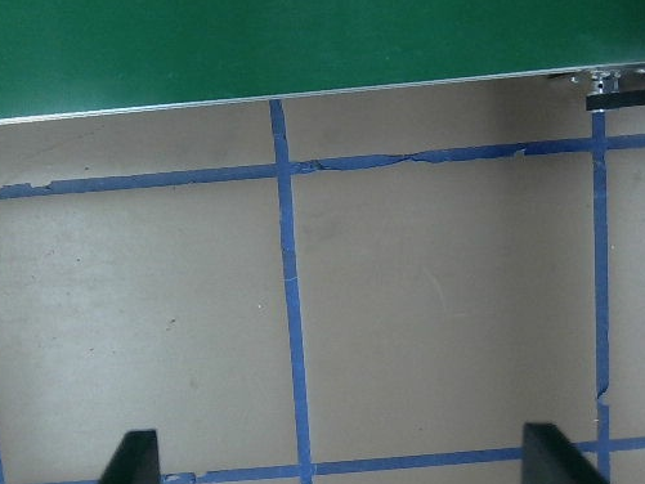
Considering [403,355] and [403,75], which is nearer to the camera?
[403,75]

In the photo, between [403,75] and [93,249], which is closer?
[403,75]

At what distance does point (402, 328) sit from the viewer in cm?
46.7

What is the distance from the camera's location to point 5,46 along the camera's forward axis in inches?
13.84

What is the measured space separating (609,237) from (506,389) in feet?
0.461

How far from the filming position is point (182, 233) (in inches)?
17.61

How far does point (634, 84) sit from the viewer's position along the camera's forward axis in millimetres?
403

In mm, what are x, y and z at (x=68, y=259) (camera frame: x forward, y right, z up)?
(445, -192, -13)

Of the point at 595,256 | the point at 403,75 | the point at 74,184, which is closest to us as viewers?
the point at 403,75

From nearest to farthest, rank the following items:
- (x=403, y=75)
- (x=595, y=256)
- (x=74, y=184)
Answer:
(x=403, y=75)
(x=74, y=184)
(x=595, y=256)

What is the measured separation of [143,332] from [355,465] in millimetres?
197

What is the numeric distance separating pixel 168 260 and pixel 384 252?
0.538 ft

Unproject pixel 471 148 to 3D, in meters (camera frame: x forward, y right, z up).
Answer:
(0.449, 0.111, 0.069)

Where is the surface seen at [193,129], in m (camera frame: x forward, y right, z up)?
(0.436, -0.095, 0.083)

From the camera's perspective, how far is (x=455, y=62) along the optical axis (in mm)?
368

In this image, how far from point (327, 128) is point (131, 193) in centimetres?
15.4

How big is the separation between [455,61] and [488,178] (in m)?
0.114

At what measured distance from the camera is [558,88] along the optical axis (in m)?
0.445

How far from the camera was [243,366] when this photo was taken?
0.465m

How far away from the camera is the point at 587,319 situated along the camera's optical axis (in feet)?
1.555

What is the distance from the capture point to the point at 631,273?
0.470 metres

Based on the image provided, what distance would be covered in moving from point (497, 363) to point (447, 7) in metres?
0.269

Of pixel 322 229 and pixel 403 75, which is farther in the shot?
pixel 322 229
